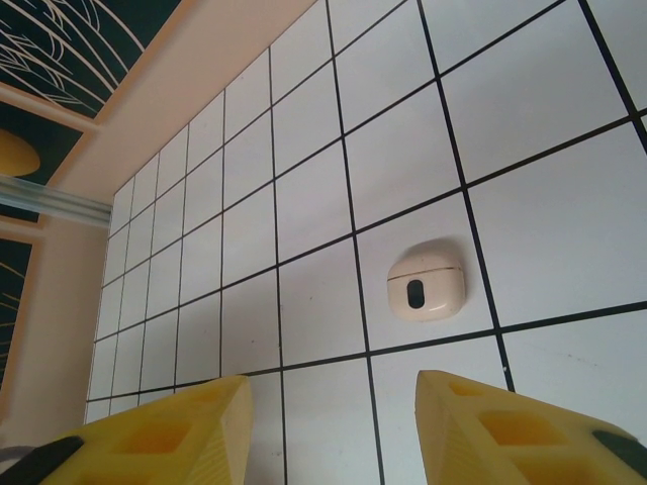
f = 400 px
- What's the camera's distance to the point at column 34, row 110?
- about 23.2 in
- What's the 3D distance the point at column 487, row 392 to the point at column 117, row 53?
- about 23.2 in
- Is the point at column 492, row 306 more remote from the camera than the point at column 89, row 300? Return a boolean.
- false
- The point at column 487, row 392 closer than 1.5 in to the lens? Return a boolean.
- false
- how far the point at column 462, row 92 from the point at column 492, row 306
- about 6.3 in
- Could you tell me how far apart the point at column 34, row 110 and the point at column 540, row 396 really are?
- about 28.5 in
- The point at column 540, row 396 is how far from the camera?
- about 8.6 in
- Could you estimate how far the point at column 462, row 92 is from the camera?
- about 11.7 in
